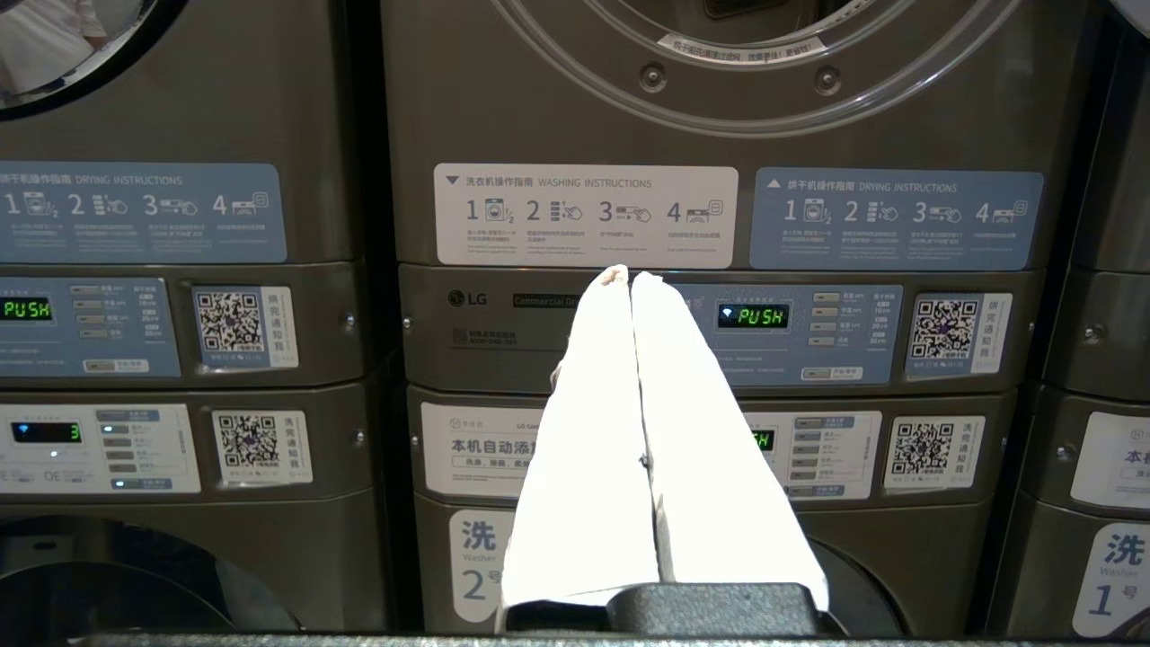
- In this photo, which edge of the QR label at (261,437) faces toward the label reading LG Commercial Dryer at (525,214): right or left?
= right
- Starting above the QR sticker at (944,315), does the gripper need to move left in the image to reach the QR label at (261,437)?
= yes
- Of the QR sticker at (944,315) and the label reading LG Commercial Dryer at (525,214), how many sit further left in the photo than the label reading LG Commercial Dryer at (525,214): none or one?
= none
